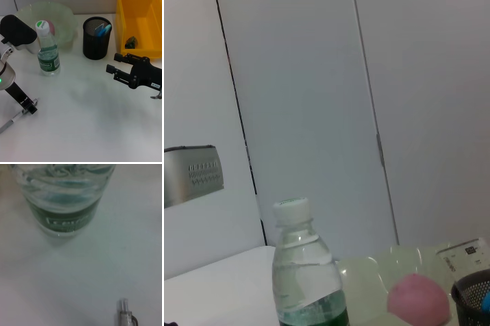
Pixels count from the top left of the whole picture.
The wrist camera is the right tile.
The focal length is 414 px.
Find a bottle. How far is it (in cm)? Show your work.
Location: (305, 279)
Opposite edges: (272, 270), (333, 260)
Apparent size = √((333 − 272)² + (270 − 260)²) = 62 px
Real size ≈ 5.2 cm
Distance = focal length × real size / apparent size = 414 × 5.2 / 62 = 34.7 cm
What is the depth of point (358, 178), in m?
0.644
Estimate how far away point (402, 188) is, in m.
0.575
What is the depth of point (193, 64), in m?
0.883
